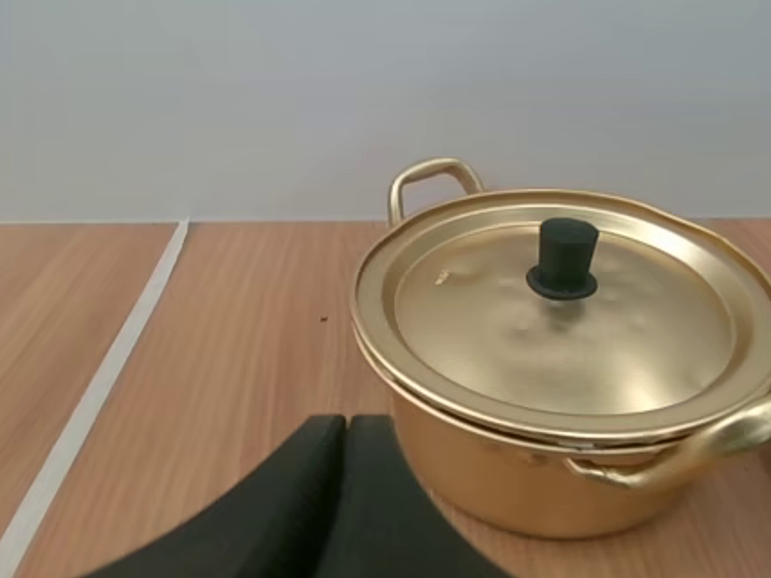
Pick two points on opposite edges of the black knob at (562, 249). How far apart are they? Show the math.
Physical size: about 3.2 cm
Endpoints: (561, 301), (564, 218)
Apparent size = sqrt((564 - 561)^2 + (301 - 218)^2) = 83 px
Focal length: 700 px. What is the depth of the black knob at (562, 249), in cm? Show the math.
Depth = focal length * physical size / apparent size = 700 * 3.2 / 83 = 27.0 cm
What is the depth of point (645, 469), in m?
0.220
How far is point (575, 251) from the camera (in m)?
0.263
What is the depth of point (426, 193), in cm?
48.7
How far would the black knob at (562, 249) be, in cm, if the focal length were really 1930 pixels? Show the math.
Depth = focal length * physical size / apparent size = 1930 * 3.2 / 83 = 74.4 cm
